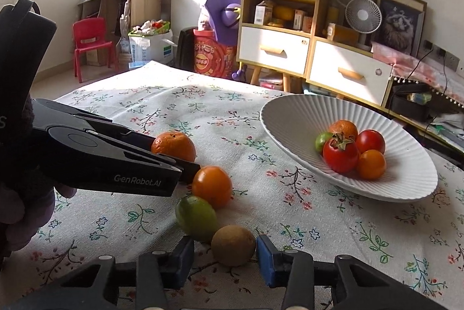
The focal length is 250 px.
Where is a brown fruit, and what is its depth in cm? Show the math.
Pixel: (233, 245)
Endpoints: (233, 224), (233, 267)
Size in pixels = 267 - 224 = 43 px
Real size ≈ 2.6 cm
Depth = focal length * real size / size in pixels = 250 * 2.6 / 43 = 15.1 cm
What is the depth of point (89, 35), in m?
1.52
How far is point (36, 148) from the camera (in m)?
0.09
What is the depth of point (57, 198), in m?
0.19
